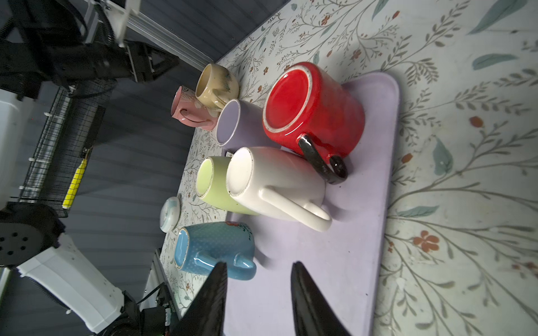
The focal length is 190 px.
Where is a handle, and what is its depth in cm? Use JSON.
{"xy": [312, 219], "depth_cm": 18.3}
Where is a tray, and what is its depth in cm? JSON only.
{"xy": [339, 254], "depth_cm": 20.0}
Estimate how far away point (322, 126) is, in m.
0.180
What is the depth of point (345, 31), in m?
0.270
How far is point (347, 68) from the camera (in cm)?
25.3
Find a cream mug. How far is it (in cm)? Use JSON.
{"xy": [217, 86], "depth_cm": 43.9}
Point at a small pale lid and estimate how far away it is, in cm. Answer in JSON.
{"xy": [171, 211], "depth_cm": 60.5}
